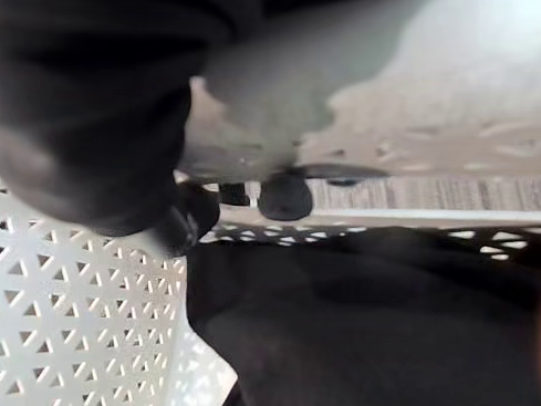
The range from the camera to the spot at (84, 289) is 0.152 meters.
The segment joining the spot at (205, 128) and the spot at (84, 289) has a length of 0.116 meters.
The picture puts the spot at (51, 363) at a depth of 0.139 meters.
The depth of the spot at (177, 177) is 0.104 meters.
Of the spot at (352, 322) and the spot at (220, 300), the shallower in depth is the spot at (352, 322).
